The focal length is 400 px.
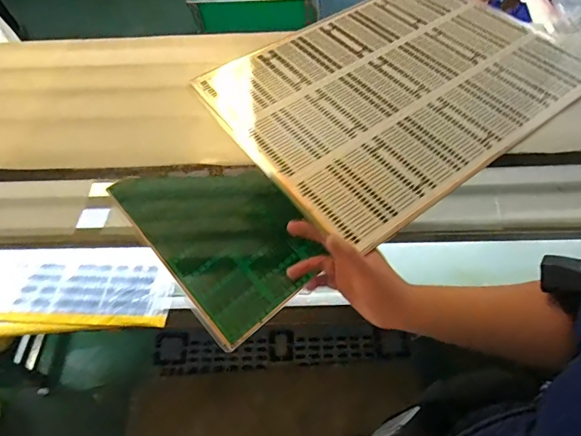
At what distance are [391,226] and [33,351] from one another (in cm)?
176.7

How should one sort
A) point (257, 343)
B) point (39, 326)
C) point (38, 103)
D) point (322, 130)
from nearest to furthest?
point (322, 130)
point (38, 103)
point (39, 326)
point (257, 343)

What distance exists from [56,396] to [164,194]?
1.241 m

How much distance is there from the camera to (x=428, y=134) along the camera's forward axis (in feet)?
1.810

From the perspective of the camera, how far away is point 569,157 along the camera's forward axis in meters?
0.539

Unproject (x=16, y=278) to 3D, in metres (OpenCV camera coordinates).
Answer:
(-0.724, 0.161, 1.109)

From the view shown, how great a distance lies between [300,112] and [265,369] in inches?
46.40

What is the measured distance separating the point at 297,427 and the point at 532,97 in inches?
49.57

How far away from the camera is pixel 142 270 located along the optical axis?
1.037 m

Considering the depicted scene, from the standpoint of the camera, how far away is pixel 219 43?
2.337 feet

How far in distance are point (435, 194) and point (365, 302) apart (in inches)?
6.26

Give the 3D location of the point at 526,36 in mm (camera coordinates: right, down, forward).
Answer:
(395, -304, 651)

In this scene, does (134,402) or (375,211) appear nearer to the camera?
(375,211)

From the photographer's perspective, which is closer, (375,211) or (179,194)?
(375,211)

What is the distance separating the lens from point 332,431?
1342 millimetres

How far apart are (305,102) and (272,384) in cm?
119.5

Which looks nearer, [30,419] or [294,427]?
[294,427]

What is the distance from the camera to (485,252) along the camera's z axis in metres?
1.217

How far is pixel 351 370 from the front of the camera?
1430 mm

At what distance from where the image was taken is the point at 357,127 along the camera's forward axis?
1.853ft

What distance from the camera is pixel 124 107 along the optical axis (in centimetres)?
62.4

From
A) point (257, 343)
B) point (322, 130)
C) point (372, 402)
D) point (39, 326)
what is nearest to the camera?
point (322, 130)

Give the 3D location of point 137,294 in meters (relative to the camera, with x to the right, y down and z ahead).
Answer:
(-0.371, 0.186, 0.999)
